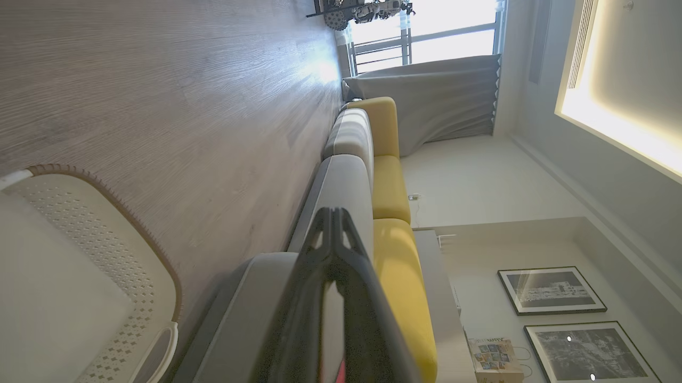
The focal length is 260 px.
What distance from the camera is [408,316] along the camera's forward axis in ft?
4.46

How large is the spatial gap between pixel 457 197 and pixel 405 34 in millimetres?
2262

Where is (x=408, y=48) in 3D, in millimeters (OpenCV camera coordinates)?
(943, -1833, 3497)

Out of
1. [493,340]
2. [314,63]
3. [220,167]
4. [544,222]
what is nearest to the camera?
[220,167]

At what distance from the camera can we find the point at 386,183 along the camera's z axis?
2485mm

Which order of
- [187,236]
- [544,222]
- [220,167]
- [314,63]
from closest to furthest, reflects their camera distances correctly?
[187,236]
[220,167]
[314,63]
[544,222]

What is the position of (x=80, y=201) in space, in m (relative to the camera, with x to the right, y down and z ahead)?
(-0.327, 0.024, 0.318)

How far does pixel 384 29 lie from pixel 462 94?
135.1cm

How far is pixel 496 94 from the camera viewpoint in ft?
11.69

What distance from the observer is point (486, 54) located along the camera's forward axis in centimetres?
346.3

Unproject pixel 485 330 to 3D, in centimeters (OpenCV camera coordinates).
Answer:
(104.6, 105.0, 181.8)

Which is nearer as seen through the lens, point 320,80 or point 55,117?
point 55,117

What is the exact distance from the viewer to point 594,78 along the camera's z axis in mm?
2606

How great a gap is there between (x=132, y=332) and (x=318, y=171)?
138.2 centimetres

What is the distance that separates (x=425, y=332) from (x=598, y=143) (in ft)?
8.69

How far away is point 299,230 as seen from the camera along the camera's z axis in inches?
47.47

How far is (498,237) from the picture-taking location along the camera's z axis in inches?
95.48

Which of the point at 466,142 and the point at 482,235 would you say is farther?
the point at 466,142

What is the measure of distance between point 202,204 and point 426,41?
3.73m

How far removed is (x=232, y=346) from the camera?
1.661 feet

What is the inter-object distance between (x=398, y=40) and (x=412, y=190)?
208.2 cm

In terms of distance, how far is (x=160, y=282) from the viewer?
15.99 inches

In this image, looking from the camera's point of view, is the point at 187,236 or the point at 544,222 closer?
the point at 187,236
